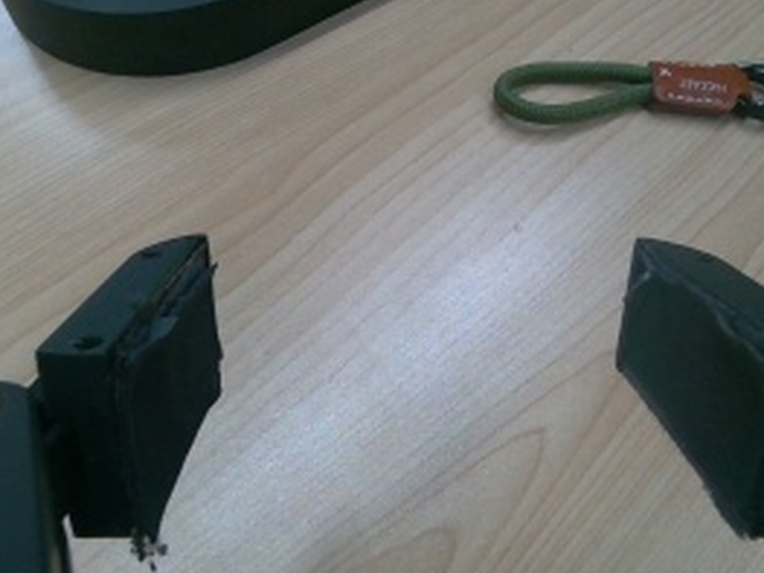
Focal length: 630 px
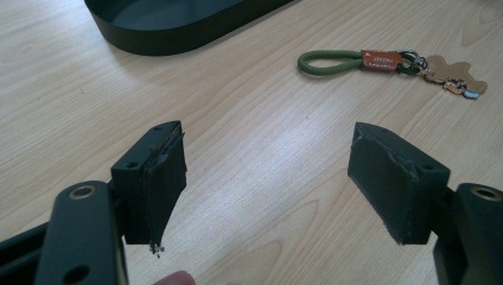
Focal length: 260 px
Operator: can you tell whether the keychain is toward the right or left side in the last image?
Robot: Right.
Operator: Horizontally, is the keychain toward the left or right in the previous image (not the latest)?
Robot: Right.
